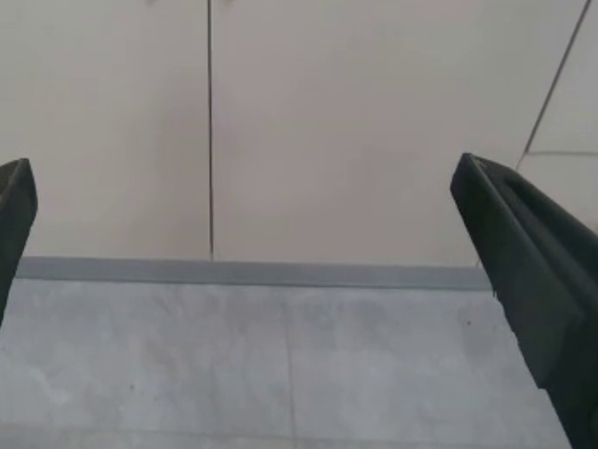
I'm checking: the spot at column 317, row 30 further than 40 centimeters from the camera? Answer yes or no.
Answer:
yes
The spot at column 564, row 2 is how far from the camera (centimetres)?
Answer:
67.0 centimeters
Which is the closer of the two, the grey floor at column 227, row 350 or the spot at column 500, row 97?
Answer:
the spot at column 500, row 97
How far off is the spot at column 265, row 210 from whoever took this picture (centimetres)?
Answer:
85.5 centimeters
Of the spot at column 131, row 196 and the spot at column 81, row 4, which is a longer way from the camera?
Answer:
the spot at column 131, row 196
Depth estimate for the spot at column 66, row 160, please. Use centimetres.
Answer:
75.2 centimeters
